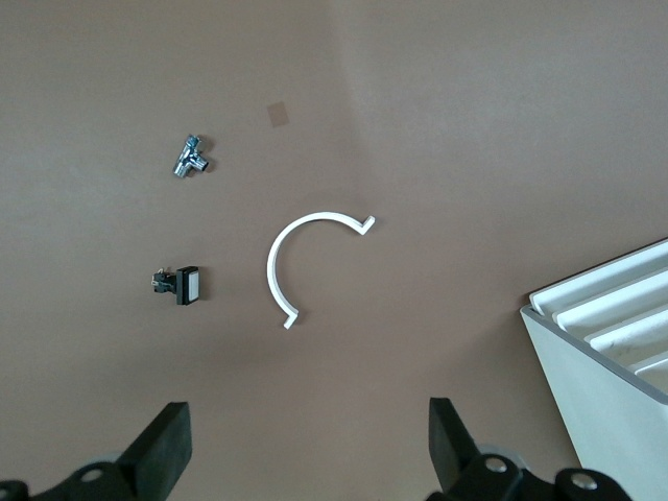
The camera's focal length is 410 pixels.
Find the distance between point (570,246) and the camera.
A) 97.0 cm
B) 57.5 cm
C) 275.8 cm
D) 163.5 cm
B) 57.5 cm
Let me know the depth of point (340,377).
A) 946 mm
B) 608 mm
B) 608 mm
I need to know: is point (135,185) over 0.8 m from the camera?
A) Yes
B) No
B) No
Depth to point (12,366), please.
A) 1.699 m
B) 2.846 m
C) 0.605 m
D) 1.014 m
C) 0.605 m
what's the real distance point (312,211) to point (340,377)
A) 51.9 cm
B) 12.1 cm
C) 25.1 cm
C) 25.1 cm
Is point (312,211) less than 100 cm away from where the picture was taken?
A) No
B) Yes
B) Yes
